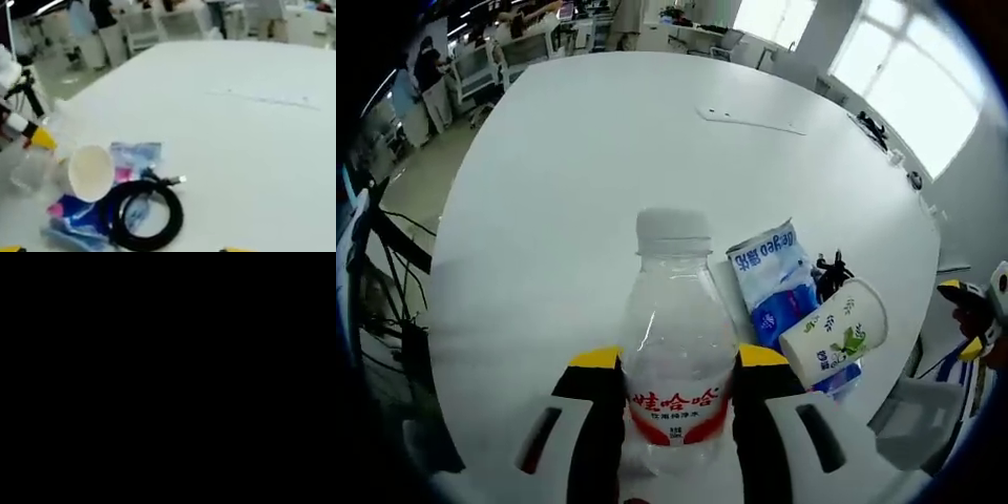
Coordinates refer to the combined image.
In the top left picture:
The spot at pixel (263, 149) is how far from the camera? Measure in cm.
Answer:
36 cm.
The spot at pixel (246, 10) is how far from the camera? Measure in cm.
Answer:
264 cm.
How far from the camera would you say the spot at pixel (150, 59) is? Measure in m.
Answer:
0.94 m.
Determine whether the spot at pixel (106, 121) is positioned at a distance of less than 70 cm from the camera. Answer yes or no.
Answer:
Yes.
